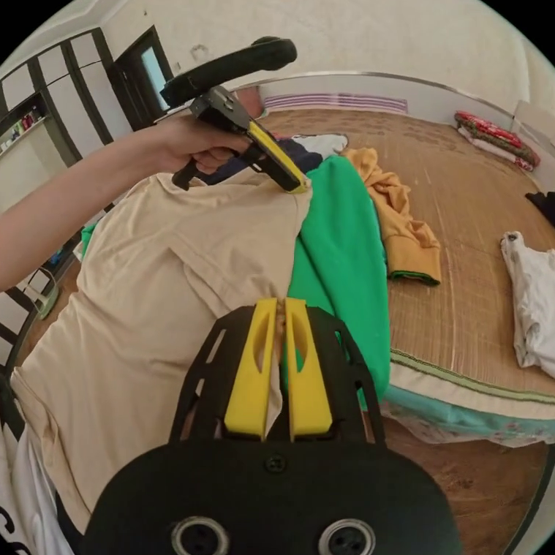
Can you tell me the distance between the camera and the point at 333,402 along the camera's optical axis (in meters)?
0.06

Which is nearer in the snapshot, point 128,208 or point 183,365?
point 183,365

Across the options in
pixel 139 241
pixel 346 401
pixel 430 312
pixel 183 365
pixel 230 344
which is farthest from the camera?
pixel 139 241

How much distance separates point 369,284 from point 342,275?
0.03 metres

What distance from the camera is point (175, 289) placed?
0.22m

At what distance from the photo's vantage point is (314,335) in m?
0.09

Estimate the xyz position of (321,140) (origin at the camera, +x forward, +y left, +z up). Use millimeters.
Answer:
(461, -112, 354)

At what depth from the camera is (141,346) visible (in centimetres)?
18.7

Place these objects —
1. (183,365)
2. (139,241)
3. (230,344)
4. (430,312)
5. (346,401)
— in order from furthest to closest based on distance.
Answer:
(139,241), (430,312), (183,365), (230,344), (346,401)

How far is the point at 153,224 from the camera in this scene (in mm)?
320

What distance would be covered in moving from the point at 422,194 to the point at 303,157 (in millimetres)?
291

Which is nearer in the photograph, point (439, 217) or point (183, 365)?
point (183, 365)

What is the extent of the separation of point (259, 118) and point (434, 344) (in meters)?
1.96

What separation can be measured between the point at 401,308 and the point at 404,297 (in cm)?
1.8

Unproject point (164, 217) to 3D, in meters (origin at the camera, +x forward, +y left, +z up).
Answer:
(0.325, 0.198, 0.111)

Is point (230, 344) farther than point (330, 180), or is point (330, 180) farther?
point (330, 180)

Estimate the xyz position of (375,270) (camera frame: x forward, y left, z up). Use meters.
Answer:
(0.232, -0.118, 0.010)

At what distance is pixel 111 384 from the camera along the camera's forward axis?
16.3cm

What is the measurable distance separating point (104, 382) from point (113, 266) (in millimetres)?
187

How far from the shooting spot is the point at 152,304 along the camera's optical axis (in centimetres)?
21.8

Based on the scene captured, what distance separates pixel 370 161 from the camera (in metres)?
0.38

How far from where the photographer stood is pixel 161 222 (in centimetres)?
31.7

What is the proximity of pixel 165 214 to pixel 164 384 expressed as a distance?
11.33 inches
